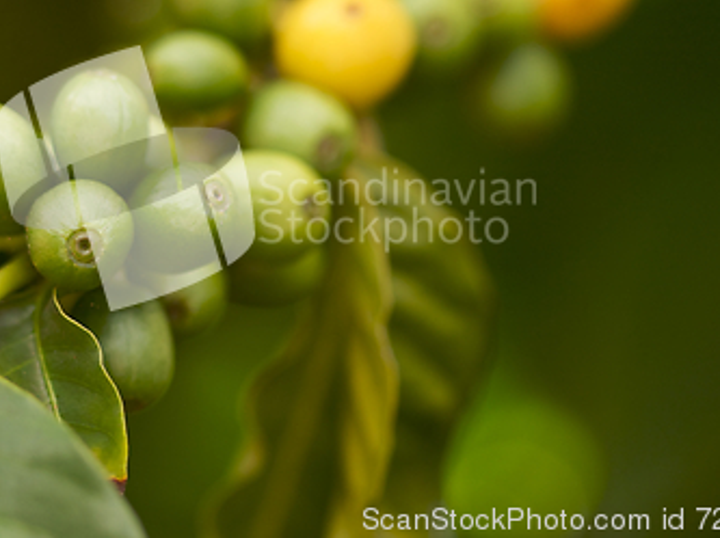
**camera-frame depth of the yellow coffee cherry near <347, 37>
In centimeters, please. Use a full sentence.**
The camera is separated from the yellow coffee cherry near <347, 37> by 12 centimeters.

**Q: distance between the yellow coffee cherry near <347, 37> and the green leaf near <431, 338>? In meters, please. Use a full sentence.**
The real-world distance between the yellow coffee cherry near <347, 37> and the green leaf near <431, 338> is approximately 0.04 meters.

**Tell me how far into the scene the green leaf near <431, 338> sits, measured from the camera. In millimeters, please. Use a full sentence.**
Looking through the camera, the green leaf near <431, 338> is about 130 millimeters away.

